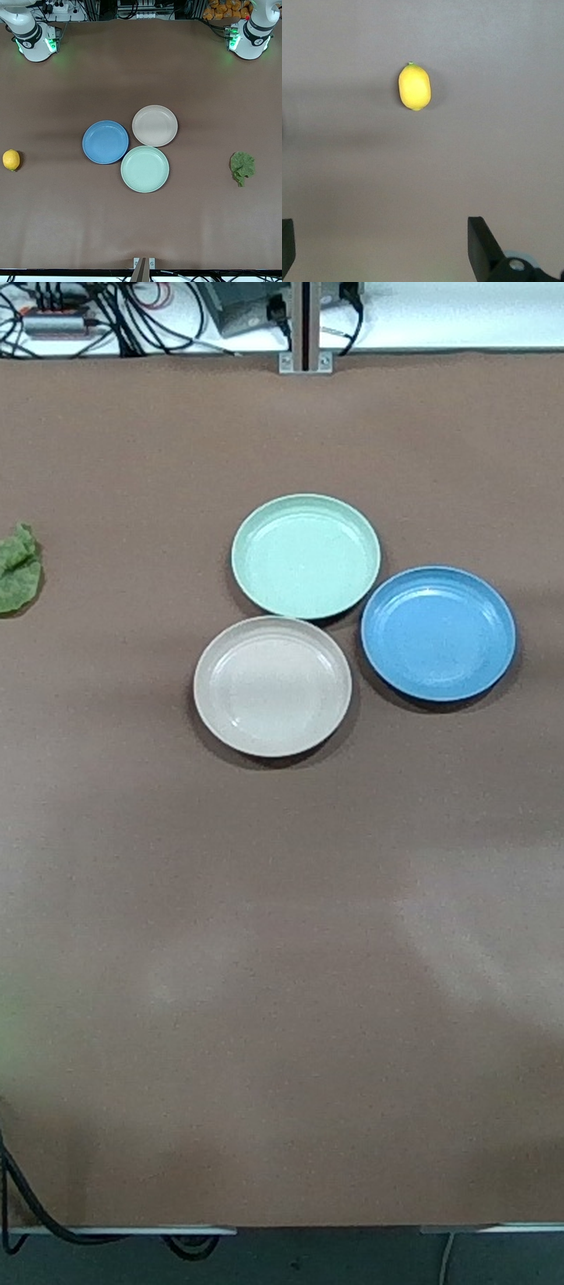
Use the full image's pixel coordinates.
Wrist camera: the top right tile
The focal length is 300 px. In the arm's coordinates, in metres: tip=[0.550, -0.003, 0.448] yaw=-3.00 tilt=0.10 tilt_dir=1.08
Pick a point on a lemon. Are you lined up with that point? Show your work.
Lemon: at (414, 85)
Where the gripper would land: (406, 103)
Gap right in the image ≈ 0.016 m
Gap up in the image ≈ 0.035 m
Image right, in the arm's axes = (cos(yaw), sin(yaw)) = (cos(-3.00), sin(-3.00)) = (-0.990, -0.141)
Image up, in the arm's axes = (-sin(yaw), cos(yaw)) = (0.141, -0.990)
Move = gap right × image right + gap up × image up = 0.016 × (-0.990, -0.141) + 0.035 × (0.141, -0.990) = (-0.011, -0.037) m
Goal = tip + move = (0.550, -0.003) + (-0.011, -0.037) = (0.539, -0.040) m
Length of the move = √((-0.011)² + (-0.037)²) = 0.039 m
Lined up (within 0.02 m)? 0.039 ≥ 0.02, so no
